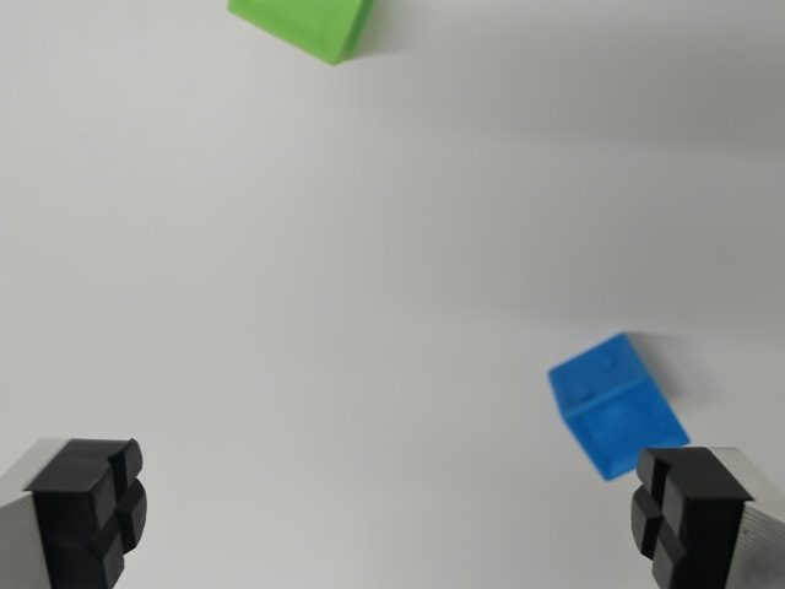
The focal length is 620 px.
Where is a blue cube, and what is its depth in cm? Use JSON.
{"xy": [615, 408], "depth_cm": 35.5}
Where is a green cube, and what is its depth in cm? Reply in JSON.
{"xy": [325, 27], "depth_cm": 28.3}
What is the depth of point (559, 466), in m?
0.432
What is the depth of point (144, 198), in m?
0.369
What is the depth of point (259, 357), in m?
0.408
